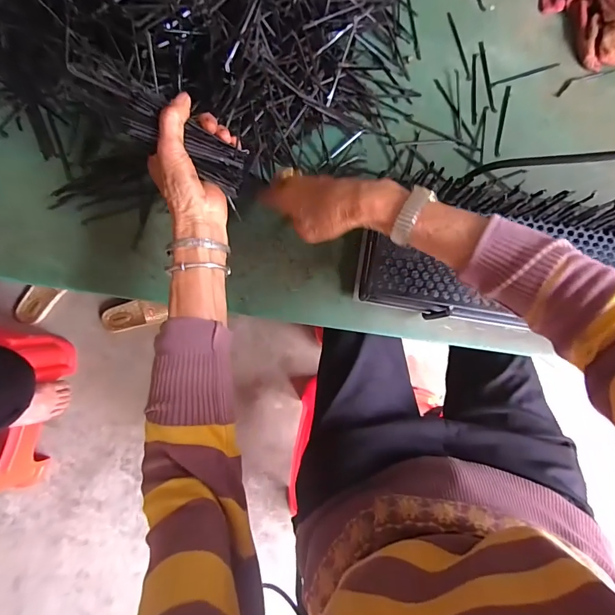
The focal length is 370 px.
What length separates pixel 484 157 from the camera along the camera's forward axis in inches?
19.75

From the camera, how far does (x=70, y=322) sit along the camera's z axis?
40.41 inches

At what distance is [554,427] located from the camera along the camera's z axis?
1.730 feet

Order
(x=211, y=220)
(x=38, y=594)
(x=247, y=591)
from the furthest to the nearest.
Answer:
(x=38, y=594) > (x=211, y=220) > (x=247, y=591)

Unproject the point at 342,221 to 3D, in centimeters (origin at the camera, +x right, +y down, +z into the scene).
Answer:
(3.3, -8.1, 34.7)

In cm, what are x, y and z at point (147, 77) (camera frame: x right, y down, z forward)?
(-20.0, -28.9, 46.4)

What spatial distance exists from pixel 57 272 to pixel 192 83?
298 millimetres

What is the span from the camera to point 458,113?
0.511 m

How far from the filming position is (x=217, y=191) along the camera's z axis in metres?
0.380

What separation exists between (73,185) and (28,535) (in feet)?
3.289

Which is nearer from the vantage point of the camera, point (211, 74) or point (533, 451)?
point (211, 74)

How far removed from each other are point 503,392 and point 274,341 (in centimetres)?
62.9

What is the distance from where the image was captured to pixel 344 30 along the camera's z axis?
0.453 metres

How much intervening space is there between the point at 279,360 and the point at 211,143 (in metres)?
0.752

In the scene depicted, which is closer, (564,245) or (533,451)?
(564,245)

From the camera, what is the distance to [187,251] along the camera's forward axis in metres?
0.351

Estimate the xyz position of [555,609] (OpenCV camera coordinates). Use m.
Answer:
(0.142, 0.172, 0.217)

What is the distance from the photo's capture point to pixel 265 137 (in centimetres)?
47.6

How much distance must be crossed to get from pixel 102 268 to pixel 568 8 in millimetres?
749

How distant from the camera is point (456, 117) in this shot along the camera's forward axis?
510 millimetres

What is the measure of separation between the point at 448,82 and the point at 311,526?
61.2 centimetres

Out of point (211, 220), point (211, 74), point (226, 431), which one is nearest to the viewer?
point (226, 431)

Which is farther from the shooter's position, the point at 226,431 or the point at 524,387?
the point at 524,387
